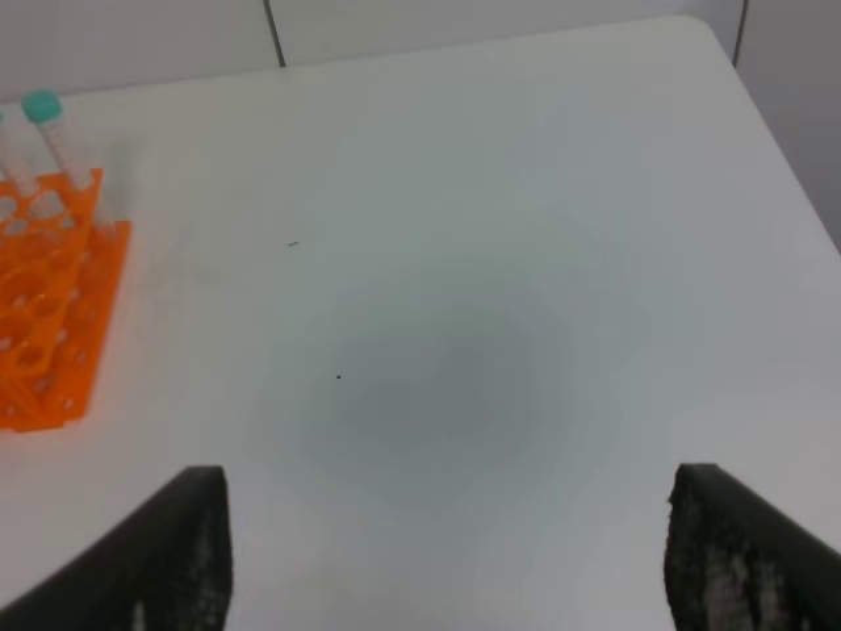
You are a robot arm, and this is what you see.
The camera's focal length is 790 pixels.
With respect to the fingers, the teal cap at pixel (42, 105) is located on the left.
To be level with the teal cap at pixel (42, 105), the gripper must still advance 15 inches.
